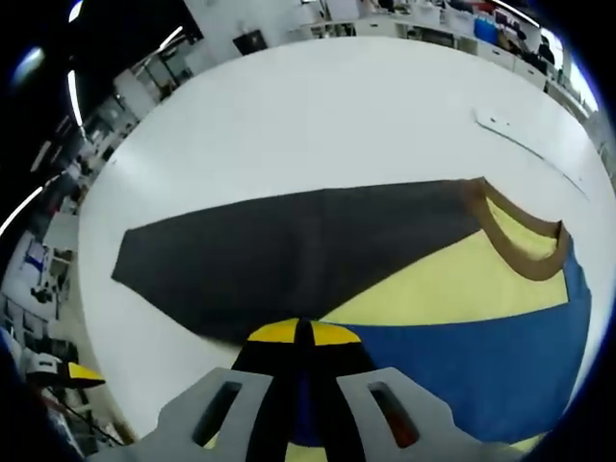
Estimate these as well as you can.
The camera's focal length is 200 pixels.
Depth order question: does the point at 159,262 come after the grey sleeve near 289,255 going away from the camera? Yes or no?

Yes.

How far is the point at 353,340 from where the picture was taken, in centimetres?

About 7.9 cm.

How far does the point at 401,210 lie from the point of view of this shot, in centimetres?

About 14.0 cm.

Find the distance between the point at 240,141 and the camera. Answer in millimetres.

About 251 mm.

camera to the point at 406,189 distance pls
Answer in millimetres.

About 147 mm.

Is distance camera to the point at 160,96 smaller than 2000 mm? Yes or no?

No.

